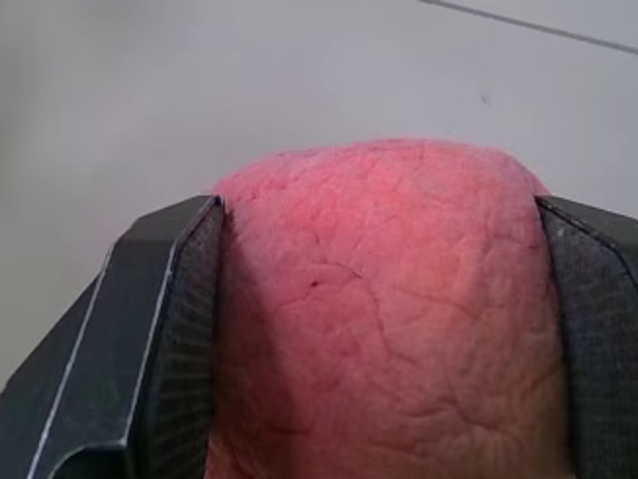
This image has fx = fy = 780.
Operator: how far away is the spot at <339, 417> from the camera in this shot
Use cm. Round it. Answer in JSON.
Robot: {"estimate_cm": 8}
Operator: Tell me the distance between the spot at <543, 43> and the spot at <339, 417>. Use cm. Round it. Answer in JSON.
Robot: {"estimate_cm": 16}
Operator: Work out how far the spot at <290, 468> is from the spot at <404, 243>. Use cm. Round it. Answer in JSON.
Robot: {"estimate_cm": 3}
Operator: Is the spot at <290, 468> less than 18 cm away from where the picture was taken? Answer in JSON.
Robot: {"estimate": true}
Operator: Depth order question: does the spot at <325, 405> come after the spot at <543, 43> going away from the camera? Answer in JSON.
Robot: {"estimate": false}
Operator: Along the viewing direction, how far away is the spot at <253, 354> (cm)? Round it. Answer in JSON.
Robot: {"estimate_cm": 8}
Operator: What distance is the spot at <263, 427> from the camera at (cm)? Round it. Answer in JSON.
Robot: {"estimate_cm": 8}
Operator: In this photo, does the spot at <404, 243> lie less than 6 cm from the point the shot was taken from? Answer in JSON.
Robot: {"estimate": false}
